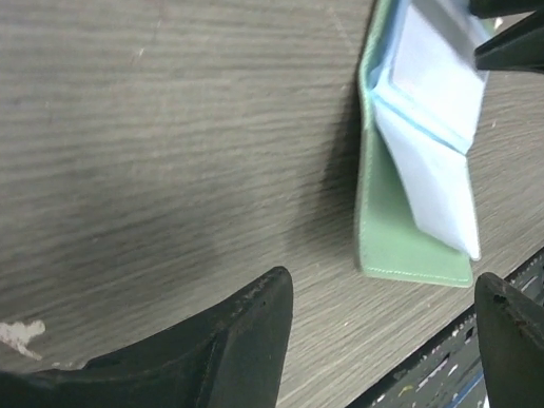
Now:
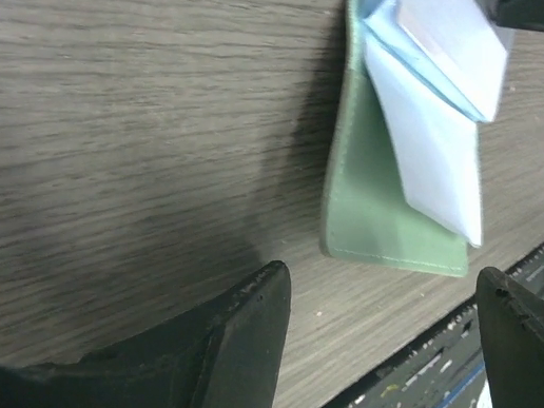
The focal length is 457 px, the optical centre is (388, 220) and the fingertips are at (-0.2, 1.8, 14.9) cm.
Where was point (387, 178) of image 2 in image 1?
[401, 210]
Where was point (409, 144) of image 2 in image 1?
[414, 182]
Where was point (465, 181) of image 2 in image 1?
[460, 207]
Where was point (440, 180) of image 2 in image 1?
[441, 208]
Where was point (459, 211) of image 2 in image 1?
[458, 232]
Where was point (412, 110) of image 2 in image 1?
[414, 153]
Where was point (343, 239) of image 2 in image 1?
[372, 260]
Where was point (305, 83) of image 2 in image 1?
[329, 142]
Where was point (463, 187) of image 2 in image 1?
[459, 212]
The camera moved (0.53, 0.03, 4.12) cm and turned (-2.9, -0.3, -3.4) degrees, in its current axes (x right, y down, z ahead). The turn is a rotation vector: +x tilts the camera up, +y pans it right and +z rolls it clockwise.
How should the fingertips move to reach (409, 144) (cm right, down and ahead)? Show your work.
Same point in image 1: (414, 182)
Lens distortion: small
Without the rotation = (414, 182) rotated by (2.9, 0.3, 3.4) degrees = (419, 160)
Shift in y = 160 - 144 = 16 px
Pixels from centre = 160 - 220 = -60 px
Depth = (focal length * move down - pixels from centre * move ahead) / shift = (457 * 0.03 - (-60) * 4.12) / 16 = (13.71 - (-247.2)) / 16 = 260.91 / 16 = 16.3 cm
Right of the camera = (x - centre x) * depth / focal length = (409 - 388) * 16.3 / 457 = 0.7 cm
Down from the camera = (y - centre y) * depth / focal length = (144 - 220) * 16.3 / 457 = -2.7 cm
Offset = (right, down, depth) - fingertips = (0.7, -2.7, 16.3) - (-0.2, 1.8, 14.9) = (0.9, -4.5, 1.4) cm
Between the fingers? no
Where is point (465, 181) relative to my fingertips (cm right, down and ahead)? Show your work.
Same point in image 1: (460, 207)
Lens distortion: small
Without the rotation = (460, 207) rotated by (2.9, 0.3, 3.4) degrees = (464, 188)
Shift in y = 188 - 181 = 7 px, too small to triangulate
Estimated depth: about 19.7 cm
Right of the camera = (x - centre x) * depth / focal length = (465 - 388) * 19.7 / 457 = 3.3 cm
Down from the camera = (y - centre y) * depth / focal length = (181 - 220) * 19.7 / 457 = -1.7 cm
Offset = (right, down, depth) - fingertips = (3.3, -1.7, 19.7) - (-0.2, 1.8, 14.9) = (3.5, -3.5, 4.8) cm
Between the fingers? no
